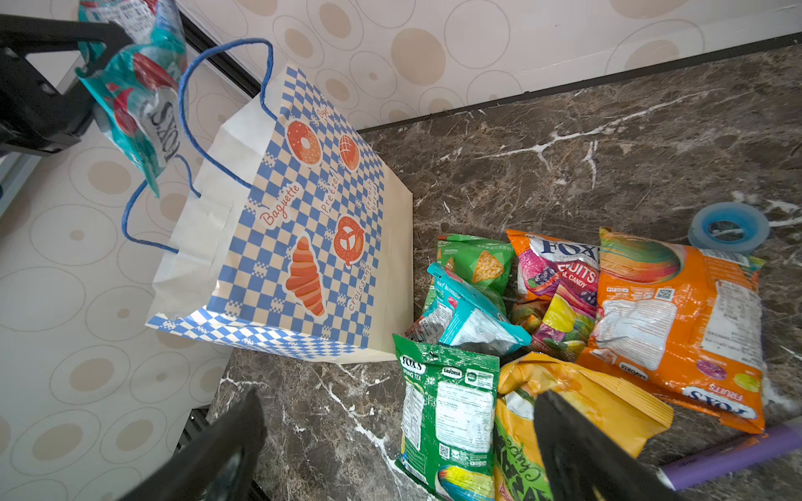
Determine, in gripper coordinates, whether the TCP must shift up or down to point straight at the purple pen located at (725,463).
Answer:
down
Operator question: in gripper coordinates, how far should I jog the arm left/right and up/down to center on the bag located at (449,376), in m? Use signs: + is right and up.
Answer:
0.056, -0.168
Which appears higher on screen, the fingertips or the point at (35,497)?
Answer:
the fingertips
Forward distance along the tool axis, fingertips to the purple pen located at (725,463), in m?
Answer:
0.061
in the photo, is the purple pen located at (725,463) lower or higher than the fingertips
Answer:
lower
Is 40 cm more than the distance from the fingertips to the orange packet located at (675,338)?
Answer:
yep
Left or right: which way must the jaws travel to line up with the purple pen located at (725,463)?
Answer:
right
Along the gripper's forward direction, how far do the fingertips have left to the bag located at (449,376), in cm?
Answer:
15.1
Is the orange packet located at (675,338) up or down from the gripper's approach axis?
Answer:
down
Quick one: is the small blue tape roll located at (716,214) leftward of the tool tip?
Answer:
nope
